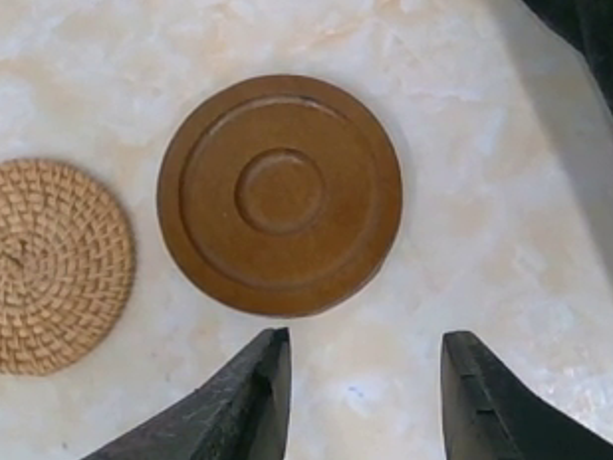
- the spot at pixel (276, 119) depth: 35.3 centimetres
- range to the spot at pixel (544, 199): 34.0 centimetres
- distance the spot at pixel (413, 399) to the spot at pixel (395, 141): 11.6 centimetres
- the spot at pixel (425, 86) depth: 35.8 centimetres
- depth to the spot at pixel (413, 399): 33.1 centimetres
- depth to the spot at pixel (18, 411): 35.3 centimetres
